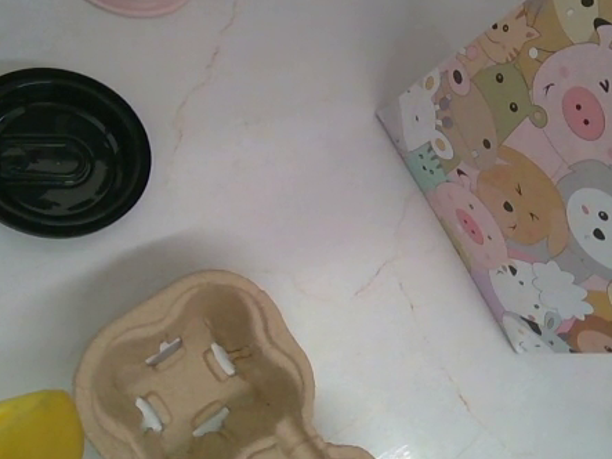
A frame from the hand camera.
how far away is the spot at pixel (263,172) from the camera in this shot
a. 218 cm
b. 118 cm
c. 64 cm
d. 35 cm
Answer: d.
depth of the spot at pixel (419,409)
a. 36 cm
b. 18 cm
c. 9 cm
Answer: a.
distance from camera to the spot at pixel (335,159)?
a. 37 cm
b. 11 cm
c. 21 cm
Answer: a.
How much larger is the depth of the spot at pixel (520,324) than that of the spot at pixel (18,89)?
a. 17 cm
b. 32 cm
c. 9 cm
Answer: c.
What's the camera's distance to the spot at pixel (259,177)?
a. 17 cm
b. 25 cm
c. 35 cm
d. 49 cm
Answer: c.
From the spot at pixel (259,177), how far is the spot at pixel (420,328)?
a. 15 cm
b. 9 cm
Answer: a.
